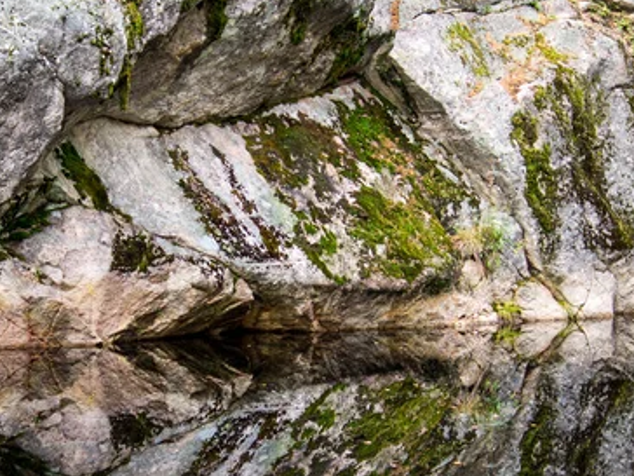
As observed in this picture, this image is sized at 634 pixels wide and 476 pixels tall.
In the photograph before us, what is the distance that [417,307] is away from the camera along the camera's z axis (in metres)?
15.6

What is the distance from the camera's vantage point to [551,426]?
982 centimetres

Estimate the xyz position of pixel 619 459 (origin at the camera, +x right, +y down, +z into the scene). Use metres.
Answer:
(2.10, 1.54, 8.82)

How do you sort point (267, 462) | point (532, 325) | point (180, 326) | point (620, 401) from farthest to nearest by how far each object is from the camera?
point (532, 325), point (180, 326), point (620, 401), point (267, 462)

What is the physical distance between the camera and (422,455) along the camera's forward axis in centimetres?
870

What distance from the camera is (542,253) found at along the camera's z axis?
1718 cm

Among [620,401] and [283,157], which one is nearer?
[620,401]

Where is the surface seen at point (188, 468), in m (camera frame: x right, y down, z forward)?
(-0.78, 1.41, 7.61)

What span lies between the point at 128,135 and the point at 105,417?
5.42 meters

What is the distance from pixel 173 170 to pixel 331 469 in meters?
6.58

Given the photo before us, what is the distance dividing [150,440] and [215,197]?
5.91m

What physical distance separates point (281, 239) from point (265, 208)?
45 centimetres

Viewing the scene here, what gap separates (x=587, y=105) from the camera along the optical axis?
61.7 ft

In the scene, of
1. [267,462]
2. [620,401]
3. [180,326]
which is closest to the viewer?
[267,462]

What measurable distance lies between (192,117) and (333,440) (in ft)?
21.4

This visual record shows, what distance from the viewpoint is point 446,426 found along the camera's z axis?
32.2 ft

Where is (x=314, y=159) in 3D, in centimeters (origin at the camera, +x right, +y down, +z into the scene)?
(-3, -96, 1544)

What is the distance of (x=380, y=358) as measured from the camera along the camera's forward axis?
13.2m

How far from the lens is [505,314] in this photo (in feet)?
54.7

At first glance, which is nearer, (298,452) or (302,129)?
(298,452)

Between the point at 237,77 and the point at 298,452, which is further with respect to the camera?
the point at 237,77

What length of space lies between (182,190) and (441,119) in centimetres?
500

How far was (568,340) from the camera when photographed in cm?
1551
